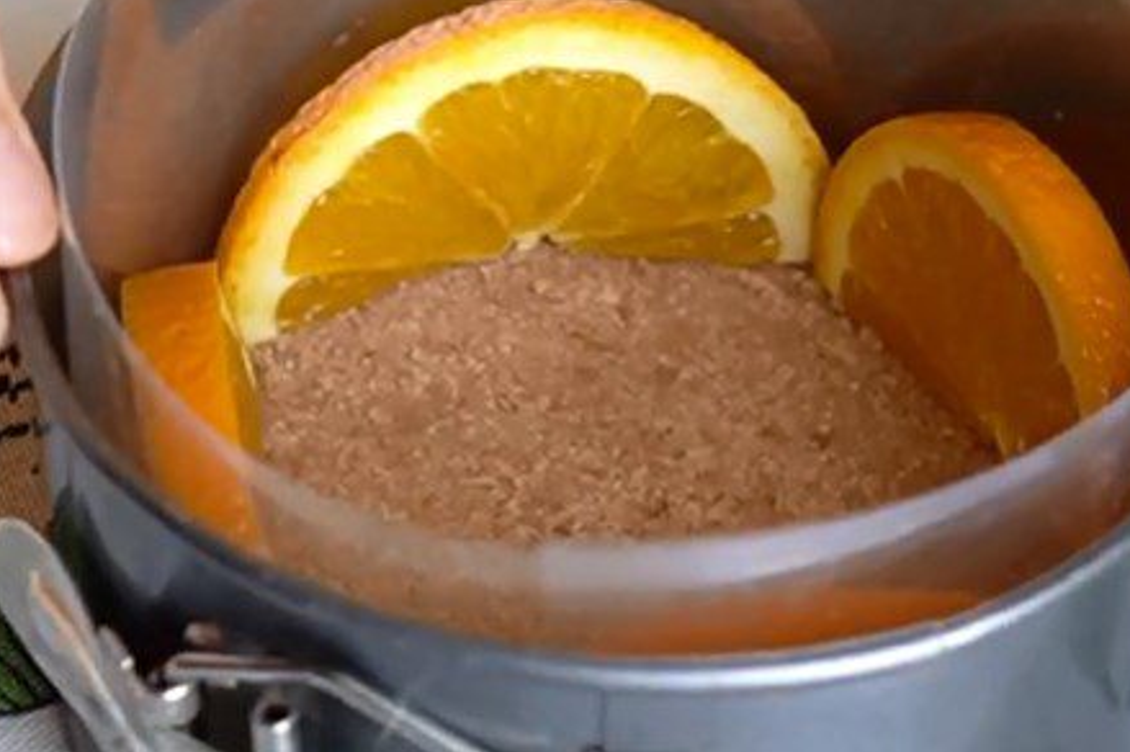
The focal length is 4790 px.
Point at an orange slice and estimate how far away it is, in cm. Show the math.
Pixel: (523, 158)
Edges: (230, 215), (801, 112)
Apparent size = sqrt((801 - 230)^2 + (215 - 112)^2) = 580 px
Actual size ≈ 7.5 cm
Distance from the camera = focal length * actual size / apparent size = 4790 * 7.5 / 580 = 61.9 cm
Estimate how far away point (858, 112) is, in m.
0.64
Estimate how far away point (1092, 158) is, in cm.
61.1
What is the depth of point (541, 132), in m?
0.62
